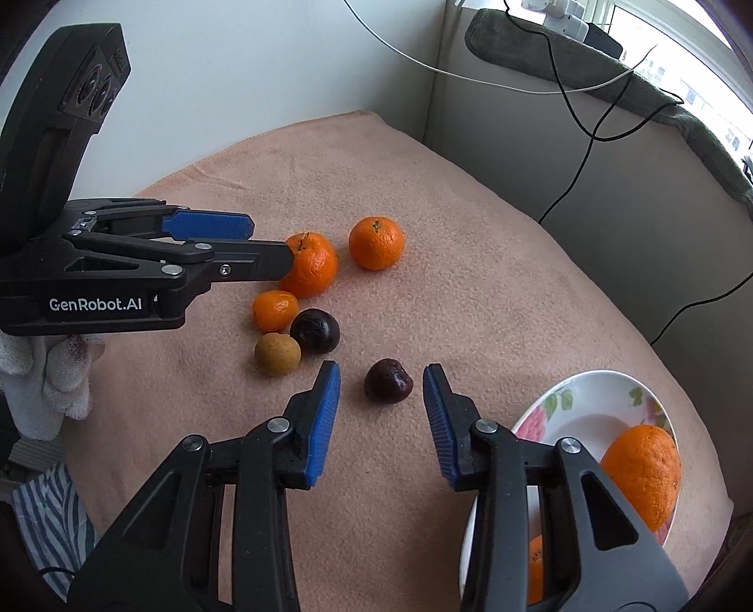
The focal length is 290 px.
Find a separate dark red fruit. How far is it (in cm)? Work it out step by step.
Location: (389, 380)
Edges: (368, 397), (405, 369)
Span in pixels = sqrt((405 - 368)**2 + (397 - 369)**2) = 46 px
Real span ~ 2.4 cm
Distance from the camera = focal length * real span / span in pixels = 290 * 2.4 / 46 = 15.1 cm
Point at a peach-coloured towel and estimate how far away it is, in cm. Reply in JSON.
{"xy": [470, 292], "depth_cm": 19.3}
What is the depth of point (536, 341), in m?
0.175
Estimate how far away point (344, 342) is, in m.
0.170
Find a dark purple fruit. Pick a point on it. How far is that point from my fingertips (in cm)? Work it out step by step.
Where the fingertips would meet: pixel (380, 377), depth ~ 12.9 cm
Dark purple fruit: pixel (315, 330), depth ~ 15.2 cm
Forward = object depth - fingertip depth = 15.2 - 12.9 = 2.3 cm
Right of the fingertips ~ -3.5 cm
Down from the fingertips ~ -1.9 cm
Straight-line distance = sqrt(forward**2 + right**2 + down**2) = sqrt(2.3**2 + (-3.5)**2 + (-1.9)**2) = 4.6 cm
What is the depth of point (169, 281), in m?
0.068
